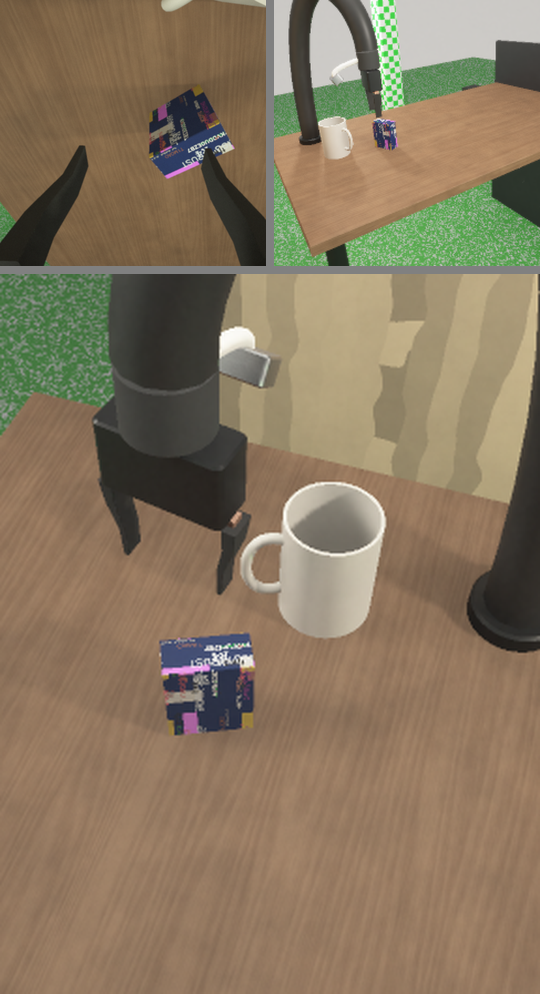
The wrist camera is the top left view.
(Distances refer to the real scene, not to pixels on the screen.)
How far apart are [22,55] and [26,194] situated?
0.247 metres

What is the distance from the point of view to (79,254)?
49.1cm

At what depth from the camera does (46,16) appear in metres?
0.230

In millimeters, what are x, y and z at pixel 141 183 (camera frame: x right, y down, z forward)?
(14, 84, 356)

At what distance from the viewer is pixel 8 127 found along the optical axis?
312 mm

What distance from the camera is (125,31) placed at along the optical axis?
231 millimetres

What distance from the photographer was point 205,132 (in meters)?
0.185

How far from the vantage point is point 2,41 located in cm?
24.7

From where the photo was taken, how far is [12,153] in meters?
0.337

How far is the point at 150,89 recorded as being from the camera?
0.265 m

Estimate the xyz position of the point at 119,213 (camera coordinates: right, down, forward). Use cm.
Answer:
(-2.5, 14.9, 40.1)

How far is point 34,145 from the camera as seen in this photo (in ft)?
1.070

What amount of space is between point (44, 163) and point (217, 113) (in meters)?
0.267

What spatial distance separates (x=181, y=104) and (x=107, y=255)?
40.6 cm

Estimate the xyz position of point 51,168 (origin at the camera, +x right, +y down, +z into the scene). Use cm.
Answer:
(-12.9, 5.7, 35.0)
